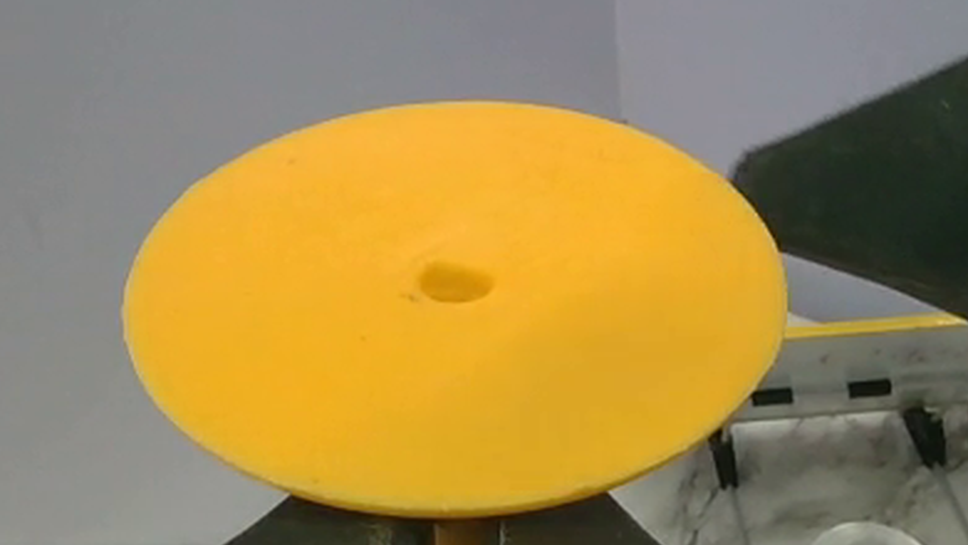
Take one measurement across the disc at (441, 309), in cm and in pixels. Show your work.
True size ≈ 7.3 cm
Edge pixels: (125, 309), (786, 309)
Size in the image = 786 - 125 = 661 px
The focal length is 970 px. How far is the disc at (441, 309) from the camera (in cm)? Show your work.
Distance = focal length * true size / size in the image = 970 * 7.3 / 661 = 10.7 cm
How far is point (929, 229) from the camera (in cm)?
14.5
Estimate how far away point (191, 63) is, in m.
0.56
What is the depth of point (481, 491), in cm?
8.7
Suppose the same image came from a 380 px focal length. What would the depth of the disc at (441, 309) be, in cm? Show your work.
Distance = focal length * true size / size in the image = 380 * 7.3 / 661 = 4.2 cm
